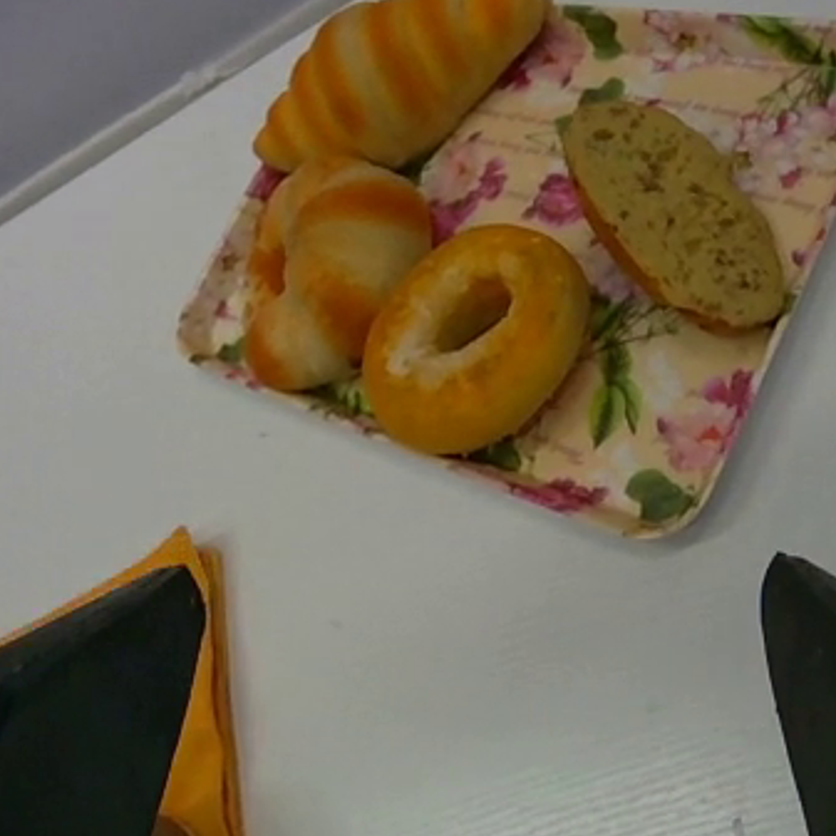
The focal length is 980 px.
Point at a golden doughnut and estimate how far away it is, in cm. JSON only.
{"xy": [475, 336], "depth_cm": 38.8}
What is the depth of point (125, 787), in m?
0.12
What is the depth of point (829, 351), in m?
0.34
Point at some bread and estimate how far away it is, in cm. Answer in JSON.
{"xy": [673, 212], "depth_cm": 35.2}
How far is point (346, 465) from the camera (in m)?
0.42
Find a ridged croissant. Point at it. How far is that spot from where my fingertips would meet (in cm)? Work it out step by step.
Where the fingertips would meet: at (479, 583), depth ~ 14.9 cm
Ridged croissant: at (395, 65), depth ~ 42.8 cm
Ahead = object depth - fingertip depth = 42.8 - 14.9 = 27.9 cm
Right of the fingertips ~ -4.6 cm
Down from the fingertips ~ -19.0 cm
Distance = sqrt(ahead**2 + right**2 + down**2) = sqrt(27.9**2 + (-4.6)**2 + (-19.0)**2) = 34.1 cm
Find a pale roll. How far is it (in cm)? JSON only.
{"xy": [323, 264], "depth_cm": 40.2}
